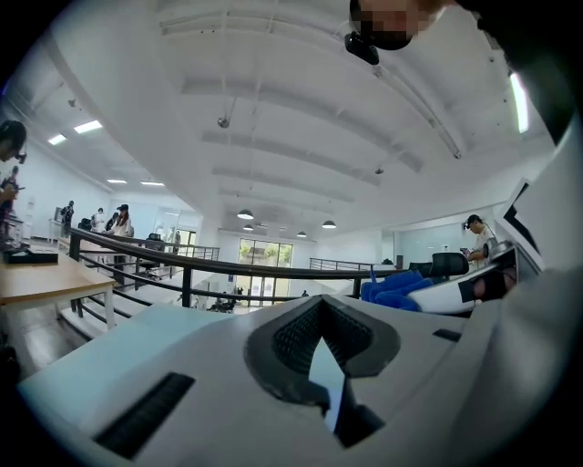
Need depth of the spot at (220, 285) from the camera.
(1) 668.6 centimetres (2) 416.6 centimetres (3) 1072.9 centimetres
1
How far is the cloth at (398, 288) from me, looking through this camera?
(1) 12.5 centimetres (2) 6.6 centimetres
1
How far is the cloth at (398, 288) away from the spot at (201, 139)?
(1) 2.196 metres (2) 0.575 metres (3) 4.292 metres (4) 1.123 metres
3
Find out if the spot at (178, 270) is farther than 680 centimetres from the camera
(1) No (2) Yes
1
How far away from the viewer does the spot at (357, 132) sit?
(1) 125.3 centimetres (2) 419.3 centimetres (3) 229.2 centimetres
3
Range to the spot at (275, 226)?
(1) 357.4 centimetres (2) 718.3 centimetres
2
